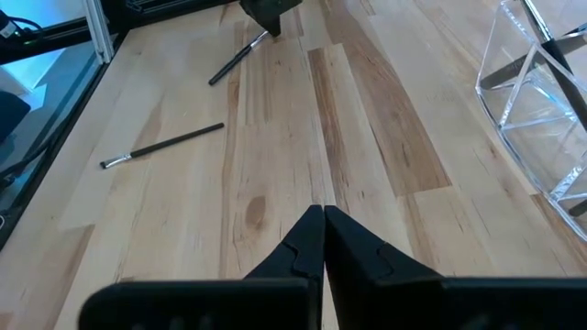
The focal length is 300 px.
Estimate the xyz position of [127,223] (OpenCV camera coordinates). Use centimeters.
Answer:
(-15.3, 5.1, 26.3)

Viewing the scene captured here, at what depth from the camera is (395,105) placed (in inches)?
11.17

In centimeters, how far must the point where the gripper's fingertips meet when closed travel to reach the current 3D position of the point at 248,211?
14.7

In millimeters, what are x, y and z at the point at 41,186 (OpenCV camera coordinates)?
(-279, 22, 318)

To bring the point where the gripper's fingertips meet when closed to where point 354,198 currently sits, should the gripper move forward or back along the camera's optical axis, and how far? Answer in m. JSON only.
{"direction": "forward", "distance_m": 0.123}

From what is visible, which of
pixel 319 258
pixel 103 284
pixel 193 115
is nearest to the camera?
pixel 319 258

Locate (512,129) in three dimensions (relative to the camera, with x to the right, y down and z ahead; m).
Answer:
(0.173, -0.029, 0.240)

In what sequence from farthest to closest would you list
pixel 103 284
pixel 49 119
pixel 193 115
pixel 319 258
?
1. pixel 49 119
2. pixel 193 115
3. pixel 103 284
4. pixel 319 258

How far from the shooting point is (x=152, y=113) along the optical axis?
361 mm

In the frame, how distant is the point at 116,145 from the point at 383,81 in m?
0.304

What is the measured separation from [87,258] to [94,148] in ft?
0.487

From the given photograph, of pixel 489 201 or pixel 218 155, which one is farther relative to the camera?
pixel 218 155

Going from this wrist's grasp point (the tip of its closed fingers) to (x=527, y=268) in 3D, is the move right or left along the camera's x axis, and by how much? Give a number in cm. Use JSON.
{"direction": "right", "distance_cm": 12.7}

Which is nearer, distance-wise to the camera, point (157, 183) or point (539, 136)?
point (539, 136)

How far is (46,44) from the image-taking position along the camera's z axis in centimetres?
54.9

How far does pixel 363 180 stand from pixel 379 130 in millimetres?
56

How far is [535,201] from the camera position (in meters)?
0.201

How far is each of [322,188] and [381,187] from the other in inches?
1.82

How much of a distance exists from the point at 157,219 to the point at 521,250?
27.3 centimetres

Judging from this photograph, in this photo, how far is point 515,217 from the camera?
197 mm

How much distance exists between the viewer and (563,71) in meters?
0.174

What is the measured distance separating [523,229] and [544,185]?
0.041 metres

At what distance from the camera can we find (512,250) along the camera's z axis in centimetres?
18.5

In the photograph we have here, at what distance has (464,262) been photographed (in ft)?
0.611

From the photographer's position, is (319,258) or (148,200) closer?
(319,258)

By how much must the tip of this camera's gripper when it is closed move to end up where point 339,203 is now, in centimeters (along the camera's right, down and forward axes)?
(2.1, 1.0, 12.2)

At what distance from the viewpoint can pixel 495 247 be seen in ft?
0.616
